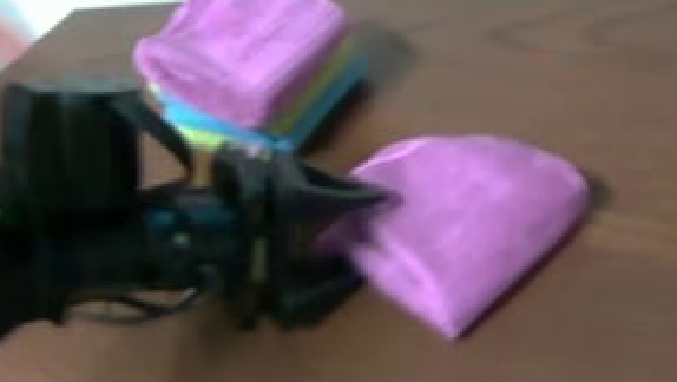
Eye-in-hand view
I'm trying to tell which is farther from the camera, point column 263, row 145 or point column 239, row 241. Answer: point column 263, row 145
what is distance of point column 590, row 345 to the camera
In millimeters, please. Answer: 422 mm
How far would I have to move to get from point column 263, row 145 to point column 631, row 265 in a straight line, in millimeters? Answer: 330 mm
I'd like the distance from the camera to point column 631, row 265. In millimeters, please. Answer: 452 mm
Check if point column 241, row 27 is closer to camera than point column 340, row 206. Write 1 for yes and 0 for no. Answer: 0
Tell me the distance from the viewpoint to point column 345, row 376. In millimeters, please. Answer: 478 mm
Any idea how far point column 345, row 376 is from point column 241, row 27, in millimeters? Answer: 329 mm
